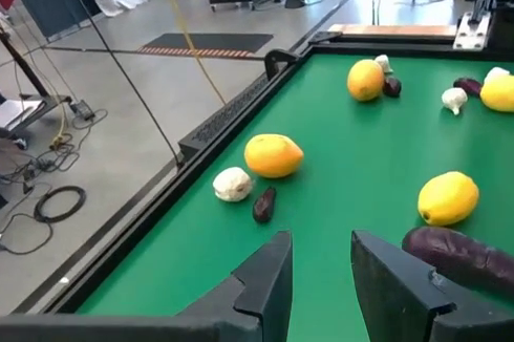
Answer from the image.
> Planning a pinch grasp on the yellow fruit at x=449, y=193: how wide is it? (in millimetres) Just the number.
64
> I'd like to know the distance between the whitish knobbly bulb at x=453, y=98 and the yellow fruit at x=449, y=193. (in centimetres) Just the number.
22.0
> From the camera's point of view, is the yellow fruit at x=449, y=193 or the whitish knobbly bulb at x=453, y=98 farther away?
whitish knobbly bulb
